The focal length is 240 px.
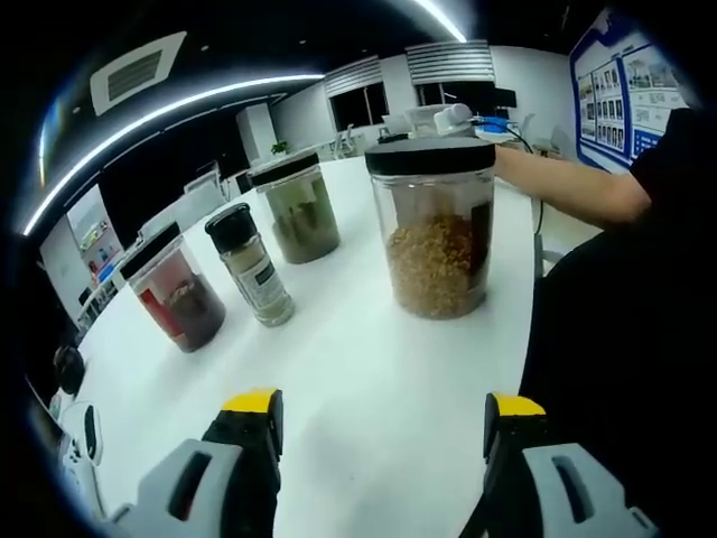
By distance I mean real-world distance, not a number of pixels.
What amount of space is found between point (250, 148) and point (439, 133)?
6390mm

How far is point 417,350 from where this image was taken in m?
0.16

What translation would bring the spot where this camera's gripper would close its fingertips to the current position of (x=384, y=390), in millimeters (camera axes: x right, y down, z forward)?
(8, 14, 14)

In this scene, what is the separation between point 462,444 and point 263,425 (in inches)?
3.92

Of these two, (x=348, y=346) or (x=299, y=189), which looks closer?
(x=348, y=346)

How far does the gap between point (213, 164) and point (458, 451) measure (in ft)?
12.04

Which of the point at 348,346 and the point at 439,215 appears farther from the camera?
the point at 348,346

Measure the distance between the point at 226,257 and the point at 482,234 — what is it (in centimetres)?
18.3

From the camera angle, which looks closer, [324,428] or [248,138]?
[324,428]

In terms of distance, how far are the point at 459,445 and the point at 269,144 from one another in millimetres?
6867

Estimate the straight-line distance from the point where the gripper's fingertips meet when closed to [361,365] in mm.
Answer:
32

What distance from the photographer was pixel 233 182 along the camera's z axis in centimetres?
446.6

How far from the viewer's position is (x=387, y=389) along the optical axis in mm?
139

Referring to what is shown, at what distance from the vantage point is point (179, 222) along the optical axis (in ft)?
2.57

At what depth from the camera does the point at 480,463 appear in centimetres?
9.0

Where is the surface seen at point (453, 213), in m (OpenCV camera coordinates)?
(0.042, -0.041, 0.120)

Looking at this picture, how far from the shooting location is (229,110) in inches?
137.70

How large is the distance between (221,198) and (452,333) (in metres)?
1.24

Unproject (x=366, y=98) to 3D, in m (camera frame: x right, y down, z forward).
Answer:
(-0.184, -3.796, 3.593)

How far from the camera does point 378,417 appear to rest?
125mm

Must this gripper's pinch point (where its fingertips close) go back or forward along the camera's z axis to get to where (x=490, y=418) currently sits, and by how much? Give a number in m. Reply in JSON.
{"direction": "back", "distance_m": 0.040}

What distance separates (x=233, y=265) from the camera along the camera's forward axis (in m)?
0.16

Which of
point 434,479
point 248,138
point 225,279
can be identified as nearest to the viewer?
point 434,479

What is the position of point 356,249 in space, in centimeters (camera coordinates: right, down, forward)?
(-2.3, -4.6, 27.9)

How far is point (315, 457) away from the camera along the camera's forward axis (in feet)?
0.36

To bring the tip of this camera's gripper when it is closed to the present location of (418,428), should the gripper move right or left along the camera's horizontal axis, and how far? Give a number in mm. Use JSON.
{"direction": "right", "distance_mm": 26}

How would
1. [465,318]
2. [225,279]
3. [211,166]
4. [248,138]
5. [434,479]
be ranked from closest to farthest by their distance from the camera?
[434,479], [465,318], [225,279], [211,166], [248,138]
